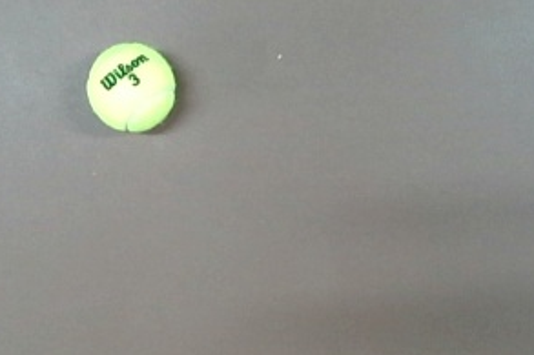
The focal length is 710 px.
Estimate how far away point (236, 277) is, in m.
0.62
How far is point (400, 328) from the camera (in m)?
0.63
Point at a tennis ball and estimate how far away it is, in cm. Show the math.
Position in the image: (130, 77)
Opposite edges: (131, 42), (131, 131)
Apparent size = 131 − 42 = 89 px
Actual size ≈ 6.7 cm
Distance from the camera = focal length × actual size / apparent size = 710 × 6.7 / 89 = 53.4 cm
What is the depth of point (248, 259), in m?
0.62
